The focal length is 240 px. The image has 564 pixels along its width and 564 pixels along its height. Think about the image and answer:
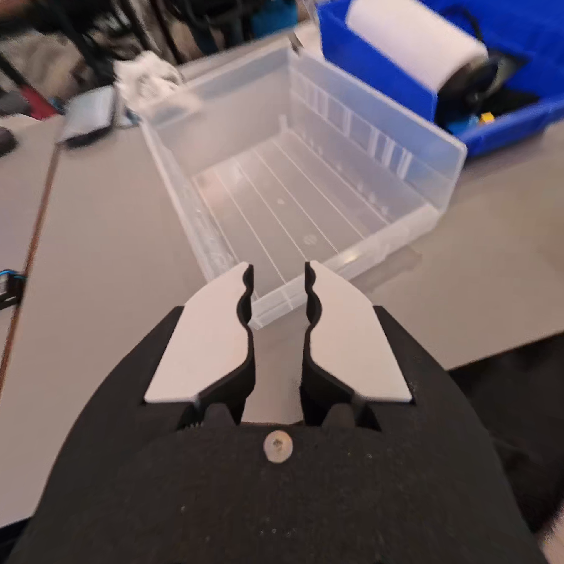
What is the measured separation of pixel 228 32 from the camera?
5.340ft

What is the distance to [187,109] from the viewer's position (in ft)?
0.996

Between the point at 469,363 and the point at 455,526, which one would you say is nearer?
the point at 455,526

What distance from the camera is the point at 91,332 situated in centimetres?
27.6

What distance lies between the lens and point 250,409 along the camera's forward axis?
0.214 meters

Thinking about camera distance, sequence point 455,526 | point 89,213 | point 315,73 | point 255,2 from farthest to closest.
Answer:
point 255,2, point 89,213, point 315,73, point 455,526

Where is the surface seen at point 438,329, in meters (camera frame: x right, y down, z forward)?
(0.144, 0.044, 0.218)

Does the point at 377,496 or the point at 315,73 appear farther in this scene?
the point at 315,73

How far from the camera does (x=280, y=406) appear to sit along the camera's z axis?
212mm

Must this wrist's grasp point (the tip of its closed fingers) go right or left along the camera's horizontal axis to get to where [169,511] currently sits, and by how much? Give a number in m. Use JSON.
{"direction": "left", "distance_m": 0.018}

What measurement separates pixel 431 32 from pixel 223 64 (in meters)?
0.453

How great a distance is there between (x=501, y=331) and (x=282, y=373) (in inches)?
7.84

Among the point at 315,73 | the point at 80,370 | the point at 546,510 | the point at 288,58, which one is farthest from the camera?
the point at 288,58

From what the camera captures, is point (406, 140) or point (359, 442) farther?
point (406, 140)

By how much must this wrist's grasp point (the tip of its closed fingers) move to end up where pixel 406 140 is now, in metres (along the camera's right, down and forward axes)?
(0.113, -0.118, 0.071)

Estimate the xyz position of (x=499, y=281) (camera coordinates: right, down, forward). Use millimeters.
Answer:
(210, 0, 228)

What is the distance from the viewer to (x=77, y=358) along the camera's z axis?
0.265m

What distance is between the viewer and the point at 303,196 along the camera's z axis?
12.40 inches

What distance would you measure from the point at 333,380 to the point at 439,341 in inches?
7.76

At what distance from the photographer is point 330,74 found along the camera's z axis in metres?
0.260

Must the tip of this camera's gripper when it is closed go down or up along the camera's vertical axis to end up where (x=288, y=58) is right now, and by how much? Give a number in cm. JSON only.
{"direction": "up", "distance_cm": 28.8}

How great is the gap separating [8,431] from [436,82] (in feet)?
1.892

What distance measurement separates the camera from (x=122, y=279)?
303 millimetres

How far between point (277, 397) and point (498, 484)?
186mm

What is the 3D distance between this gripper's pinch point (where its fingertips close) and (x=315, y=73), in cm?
28.2

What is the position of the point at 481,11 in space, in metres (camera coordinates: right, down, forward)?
(0.272, -0.370, 0.324)

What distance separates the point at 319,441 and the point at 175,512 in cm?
2.8
